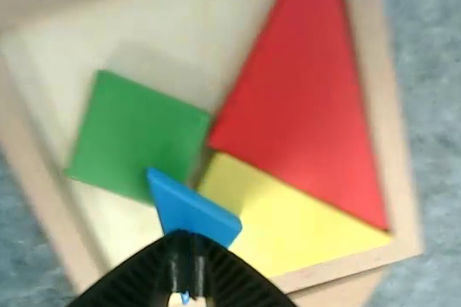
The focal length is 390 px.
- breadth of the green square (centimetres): 3.6
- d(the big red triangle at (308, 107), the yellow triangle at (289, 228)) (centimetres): 4.1
